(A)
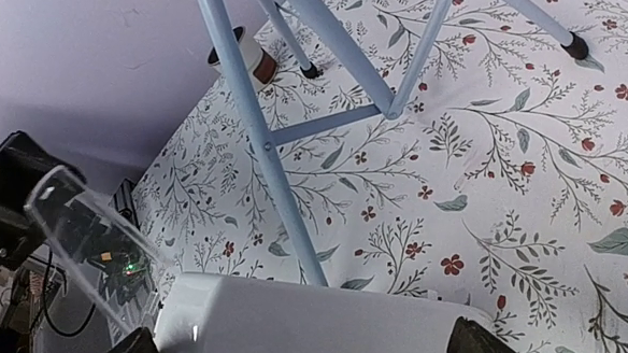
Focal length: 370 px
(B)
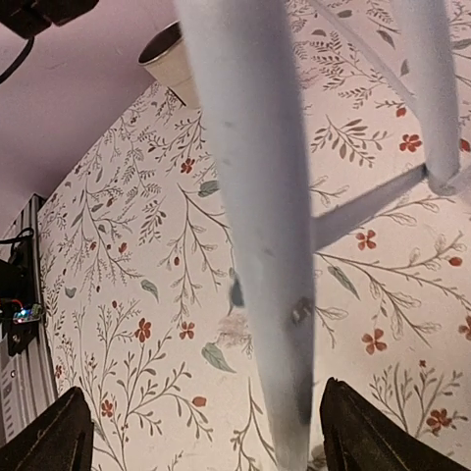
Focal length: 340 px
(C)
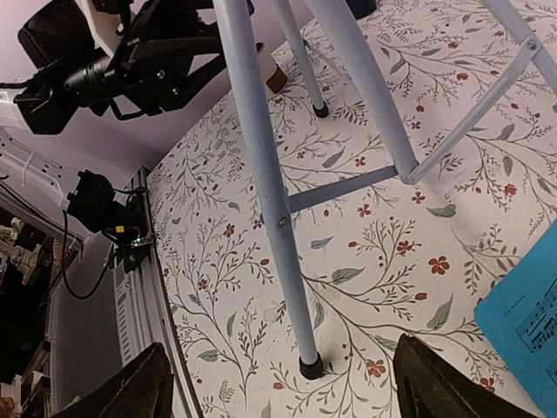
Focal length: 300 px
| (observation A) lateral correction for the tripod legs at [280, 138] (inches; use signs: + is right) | -0.6 |
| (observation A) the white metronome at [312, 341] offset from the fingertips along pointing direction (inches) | 0.3 |
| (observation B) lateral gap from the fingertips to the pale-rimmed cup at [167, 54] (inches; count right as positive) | -1.4 |
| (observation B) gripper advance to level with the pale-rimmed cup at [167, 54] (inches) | 11.3 |
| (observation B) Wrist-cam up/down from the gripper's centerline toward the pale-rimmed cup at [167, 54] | up |
